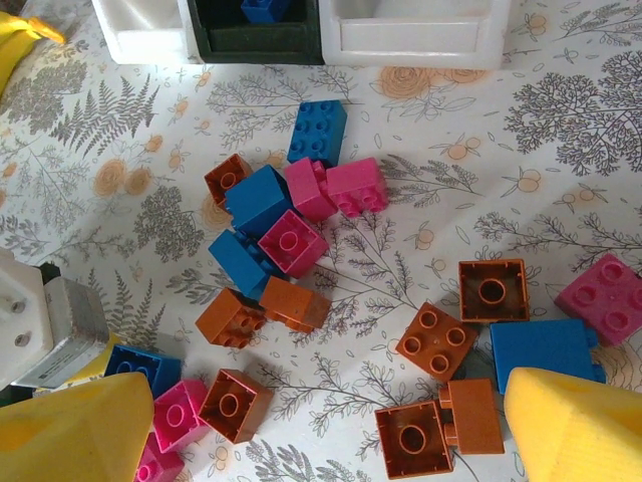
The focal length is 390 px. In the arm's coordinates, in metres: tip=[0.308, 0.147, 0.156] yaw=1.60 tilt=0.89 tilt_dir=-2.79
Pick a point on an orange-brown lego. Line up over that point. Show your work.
Orange-brown lego: pixel (435, 341)
Where the gripper would land: (422, 396)
Offset right in the image ≈ 0.013 m
Offset up in the image ≈ 0.026 m
Image right, in the arm's axes = (cos(yaw), sin(yaw)) = (cos(1.60), sin(1.60)) = (-0.029, 1.000)
Image up, in the arm's axes = (-sin(yaw), cos(yaw)) = (-1.000, -0.029)
Move = offset right × image right + offset up × image up = 0.013 × (-0.029, 1.000) + 0.026 × (-1.000, -0.029) = (-0.026, 0.012) m
Target = tip + move = (0.308, 0.147) + (-0.026, 0.012) = (0.282, 0.159) m
Distance to move = √((-0.026)² + 0.012²) = 0.029 m
Lined up already (within 0.02 m)? 0.029 ≥ 0.02, so no
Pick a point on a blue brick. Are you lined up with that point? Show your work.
Blue brick: pixel (319, 128)
Where the gripper would land: (422, 396)
Offset right in the image ≈ -0.049 m
Offset up in the image ≈ 0.177 m
Image right, in the arm's axes = (cos(yaw), sin(yaw)) = (cos(1.60), sin(1.60)) = (-0.029, 1.000)
Image up, in the arm's axes = (-sin(yaw), cos(yaw)) = (-1.000, -0.029)
Move = offset right × image right + offset up × image up = -0.049 × (-0.029, 1.000) + 0.177 × (-1.000, -0.029) = (-0.176, -0.054) m
Target = tip + move = (0.308, 0.147) + (-0.176, -0.054) = (0.132, 0.093) m
Distance to move = √((-0.176)² + (-0.054)²) = 0.184 m
Lined up (within 0.02 m)? 0.184 ≥ 0.02, so no
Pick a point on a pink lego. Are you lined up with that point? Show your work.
Pink lego: pixel (293, 245)
Where the gripper would land: (422, 396)
Offset right in the image ≈ -0.071 m
Offset up in the image ≈ 0.094 m
Image right, in the arm's axes = (cos(yaw), sin(yaw)) = (cos(1.60), sin(1.60)) = (-0.029, 1.000)
Image up, in the arm's axes = (-sin(yaw), cos(yaw)) = (-1.000, -0.029)
Move = offset right × image right + offset up × image up = -0.071 × (-0.029, 1.000) + 0.094 × (-1.000, -0.029) = (-0.092, -0.074) m
Target = tip + move = (0.308, 0.147) + (-0.092, -0.074) = (0.216, 0.073) m
Distance to move = √((-0.092)² + (-0.074)²) = 0.118 m
Lined up (within 0.02 m)? 0.118 ≥ 0.02, so no
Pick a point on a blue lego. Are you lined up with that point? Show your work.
Blue lego: pixel (558, 345)
Where the gripper would land: (422, 396)
Offset right in the image ≈ 0.067 m
Offset up in the image ≈ 0.018 m
Image right, in the arm's axes = (cos(yaw), sin(yaw)) = (cos(1.60), sin(1.60)) = (-0.029, 1.000)
Image up, in the arm's axes = (-sin(yaw), cos(yaw)) = (-1.000, -0.029)
Move = offset right × image right + offset up × image up = 0.067 × (-0.029, 1.000) + 0.018 × (-1.000, -0.029) = (-0.020, 0.066) m
Target = tip + move = (0.308, 0.147) + (-0.020, 0.066) = (0.288, 0.213) m
Distance to move = √((-0.020)² + 0.066²) = 0.069 m
Lined up (within 0.02 m)? 0.069 ≥ 0.02, so no
